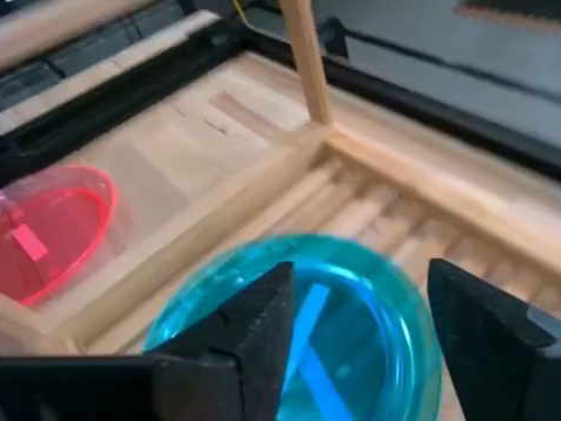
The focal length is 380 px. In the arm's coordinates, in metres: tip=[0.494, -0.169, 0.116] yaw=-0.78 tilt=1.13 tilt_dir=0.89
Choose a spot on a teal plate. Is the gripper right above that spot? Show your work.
Teal plate: pixel (373, 339)
Where the gripper would land: (393, 398)
Gap right in the image ≈ -0.008 m
Gap up in the image ≈ 0.032 m
Image right, in the arm's axes = (cos(yaw), sin(yaw)) = (cos(-0.78), sin(-0.78)) = (0.711, -0.703)
Image up, in the arm's axes = (-sin(yaw), cos(yaw)) = (0.703, 0.711)
Move = gap right × image right + gap up × image up = -0.008 × (0.711, -0.703) + 0.032 × (0.703, 0.711) = (0.017, 0.028) m
Goal = tip + move = (0.494, -0.169) + (0.017, 0.028) = (0.511, -0.141) m
Length of the move = √(0.017² + 0.028²) = 0.033 m
Lined up (within 0.02 m)? 0.033 ≥ 0.02, so no
